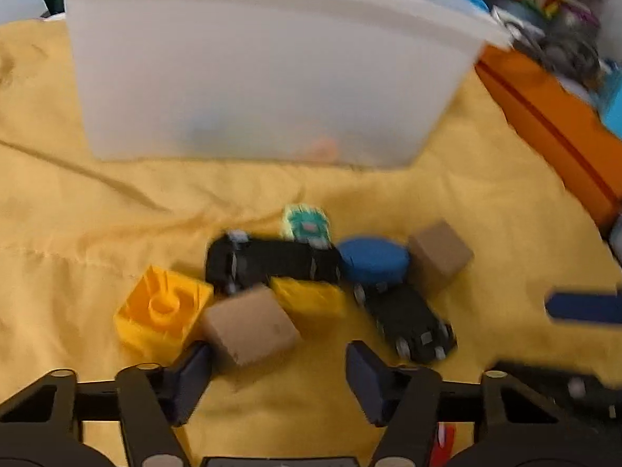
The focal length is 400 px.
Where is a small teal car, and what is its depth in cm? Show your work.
Location: (307, 223)
Endpoints: (282, 218), (329, 229)
Apparent size = √((329 - 282)² + (229 - 218)²) = 48 px
True size ≈ 2.5 cm
Depth = focal length × true size / apparent size = 400 × 2.5 / 48 = 20.8 cm
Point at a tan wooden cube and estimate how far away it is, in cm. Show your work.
Location: (252, 331)
Endpoints: (212, 343), (284, 311)
Apparent size = √((284 - 212)² + (343 - 311)²) = 79 px
True size ≈ 3.0 cm
Depth = focal length × true size / apparent size = 400 × 3.0 / 79 = 15.2 cm
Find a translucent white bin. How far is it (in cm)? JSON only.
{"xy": [257, 59], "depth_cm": 18.6}
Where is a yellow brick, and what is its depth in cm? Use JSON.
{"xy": [160, 310], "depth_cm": 15.0}
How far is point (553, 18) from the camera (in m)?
0.390
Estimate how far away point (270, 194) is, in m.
0.229
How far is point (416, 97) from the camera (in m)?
0.220
